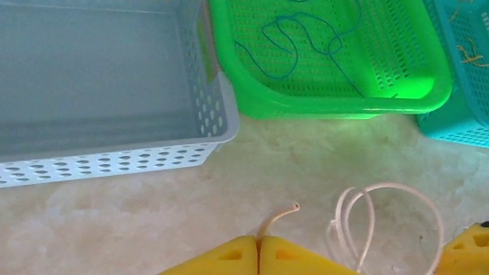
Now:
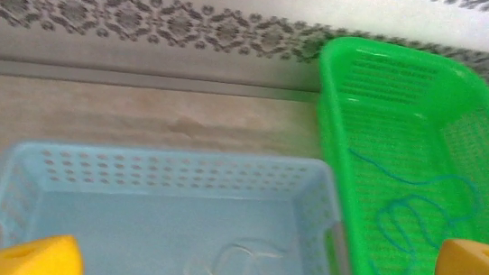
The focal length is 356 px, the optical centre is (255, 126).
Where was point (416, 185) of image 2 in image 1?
[306, 5]
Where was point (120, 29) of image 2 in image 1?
out of view
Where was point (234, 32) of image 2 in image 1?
out of view
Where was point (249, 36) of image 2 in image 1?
out of view
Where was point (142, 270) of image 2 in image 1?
[10, 70]
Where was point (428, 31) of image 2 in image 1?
out of view
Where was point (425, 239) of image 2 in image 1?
[312, 48]
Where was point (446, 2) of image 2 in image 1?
out of view
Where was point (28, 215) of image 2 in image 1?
out of view
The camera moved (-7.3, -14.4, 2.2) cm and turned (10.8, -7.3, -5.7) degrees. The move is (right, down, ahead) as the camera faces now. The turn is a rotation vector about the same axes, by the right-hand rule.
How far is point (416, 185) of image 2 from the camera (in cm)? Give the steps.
Same point in image 1: (306, 5)
Lens distortion: small
Without the rotation = (306, 5) rotated by (-10.8, 7.3, 5.7) degrees = (359, 82)
Parallax in y = 82 - 185 = -103 px
Pixels from centre = 82 - 126 = -44 px
Depth = (focal length * move down - pixels from centre * move ahead) / parallax = (356 * (-14.4) - (-44) * 2.2) / (-103) = (-5126.4 - (-96.8)) / (-103) = -5029.6 / (-103) = 48.8 cm
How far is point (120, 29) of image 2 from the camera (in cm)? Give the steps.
Same point in image 1: out of view, so can't triangulate
Depth ≈ 42.8 cm
